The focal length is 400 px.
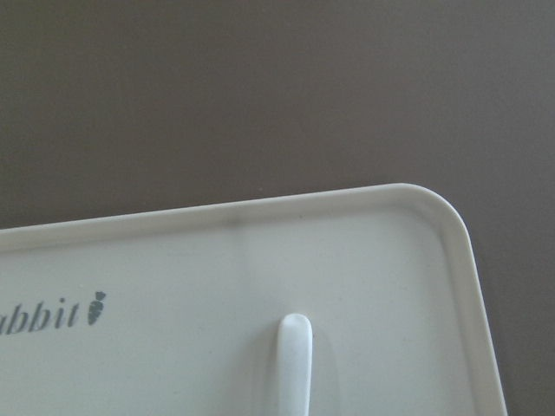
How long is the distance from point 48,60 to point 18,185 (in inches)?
2.99

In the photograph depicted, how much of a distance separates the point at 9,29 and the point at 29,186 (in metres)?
0.10

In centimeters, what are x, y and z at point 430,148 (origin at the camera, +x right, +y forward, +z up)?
(8.6, 22.8, 3.5)

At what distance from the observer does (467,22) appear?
24.3cm

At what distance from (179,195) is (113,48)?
9.8 centimetres

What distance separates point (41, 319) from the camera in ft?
0.68

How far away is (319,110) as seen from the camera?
0.761ft

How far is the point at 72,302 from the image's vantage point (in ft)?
0.69

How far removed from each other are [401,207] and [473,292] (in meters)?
0.06

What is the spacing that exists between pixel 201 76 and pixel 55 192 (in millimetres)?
104

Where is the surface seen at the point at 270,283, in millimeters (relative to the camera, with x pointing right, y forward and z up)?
(-4, 212, -39)

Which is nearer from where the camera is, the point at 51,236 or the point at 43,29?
the point at 51,236

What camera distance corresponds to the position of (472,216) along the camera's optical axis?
0.22m

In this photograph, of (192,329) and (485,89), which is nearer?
(192,329)

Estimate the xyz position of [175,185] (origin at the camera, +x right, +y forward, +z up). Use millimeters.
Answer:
(-57, 223, 14)

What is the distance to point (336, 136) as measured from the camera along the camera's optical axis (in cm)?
22.9

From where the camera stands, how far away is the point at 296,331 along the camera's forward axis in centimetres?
20.4

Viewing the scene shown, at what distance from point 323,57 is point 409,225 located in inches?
4.32

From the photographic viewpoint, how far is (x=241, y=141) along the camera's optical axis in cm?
22.8

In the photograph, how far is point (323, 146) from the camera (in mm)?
228

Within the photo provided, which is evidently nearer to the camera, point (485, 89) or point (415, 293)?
point (415, 293)
